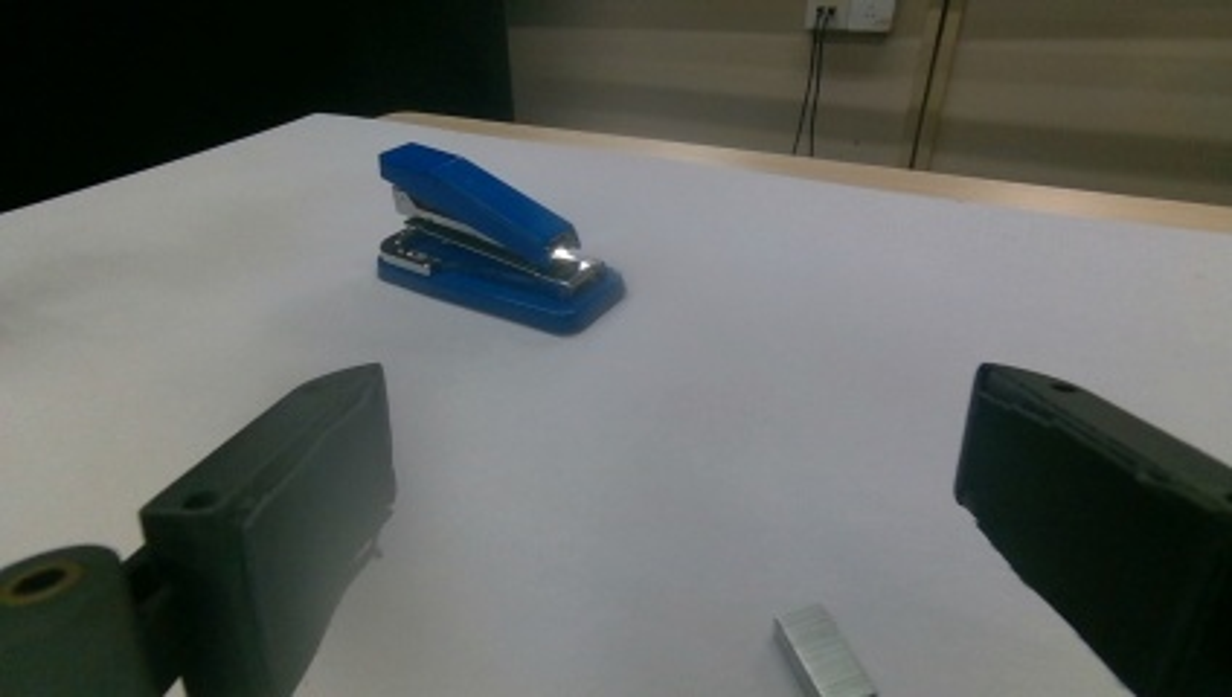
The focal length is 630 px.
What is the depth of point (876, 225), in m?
0.349
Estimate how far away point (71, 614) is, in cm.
4.9
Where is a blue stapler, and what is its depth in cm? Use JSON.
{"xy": [486, 254], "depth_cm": 29.8}
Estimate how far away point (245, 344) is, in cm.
28.8
